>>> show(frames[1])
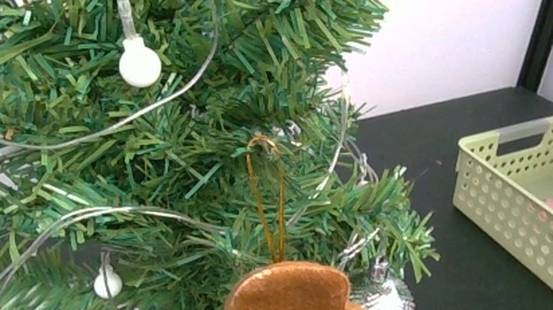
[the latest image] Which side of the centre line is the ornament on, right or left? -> Left
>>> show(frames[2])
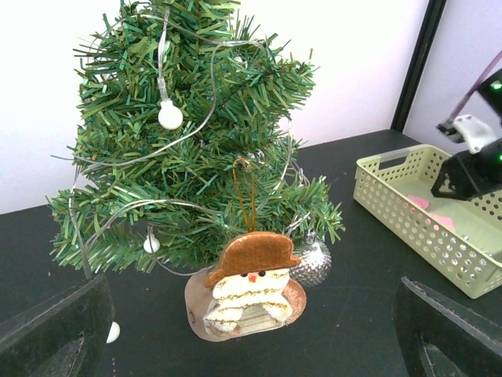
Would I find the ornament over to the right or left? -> Left
